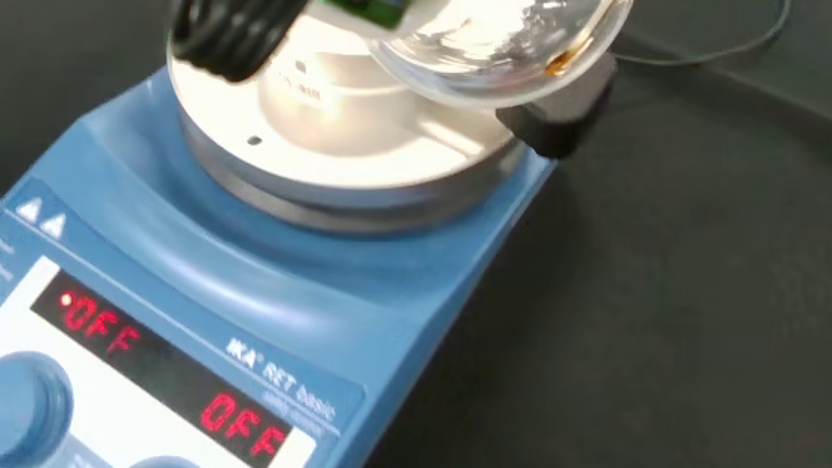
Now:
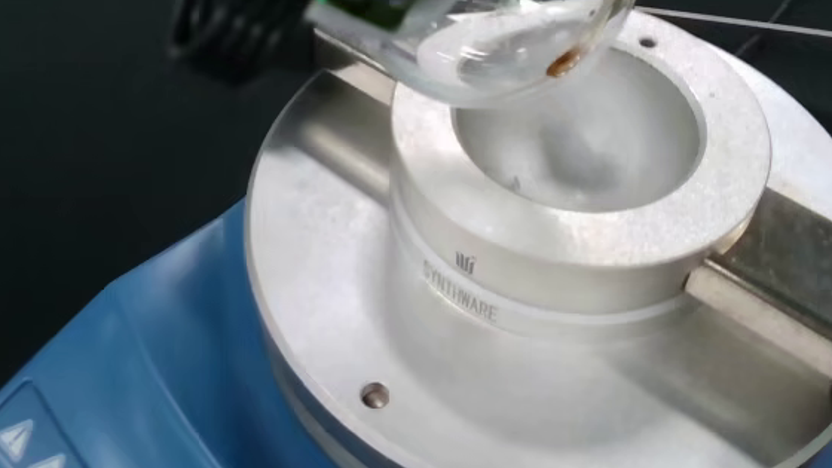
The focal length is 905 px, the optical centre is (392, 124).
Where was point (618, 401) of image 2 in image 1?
[391, 133]
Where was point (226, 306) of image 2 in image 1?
[157, 128]
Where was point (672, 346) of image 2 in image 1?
[422, 105]
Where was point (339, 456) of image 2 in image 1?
[237, 186]
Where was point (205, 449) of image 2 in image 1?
[155, 197]
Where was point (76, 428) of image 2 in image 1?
[70, 198]
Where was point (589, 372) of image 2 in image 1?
[375, 121]
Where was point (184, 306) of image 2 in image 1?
[130, 129]
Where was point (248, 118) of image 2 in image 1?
[154, 37]
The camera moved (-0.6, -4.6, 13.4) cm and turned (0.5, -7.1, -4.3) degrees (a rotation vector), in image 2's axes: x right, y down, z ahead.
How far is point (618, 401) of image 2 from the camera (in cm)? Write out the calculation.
In image 1: (391, 133)
Lens distortion: small
Without the rotation = (391, 133) rotated by (-0.5, 7.1, 4.3) degrees = (503, 145)
Shift in y = 145 - 401 = -256 px
Pixels from centre = 145 - 124 = 21 px
Depth = (focal length · move down - pixels from centre · move ahead) / shift = (905 · (-4.6) - 21 · 13.4) / (-256) = (-4163 - 281.4) / (-256) = -4444.4 / (-256) = 17.4 cm
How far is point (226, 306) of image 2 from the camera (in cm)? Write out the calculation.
In image 1: (157, 128)
Lens distortion: small
Without the rotation = (157, 128) rotated by (-0.5, 7.1, 4.3) degrees = (274, 123)
Shift in y = 123 - 306 = -183 px
Pixels from centre = 123 - 124 = -1 px
Depth = (focal length · move down - pixels from centre · move ahead) / shift = (905 · (-4.6) - (-1) · 13.4) / (-183) = (-4163 - (-13.4)) / (-183) = -4149.6 / (-183) = 22.7 cm
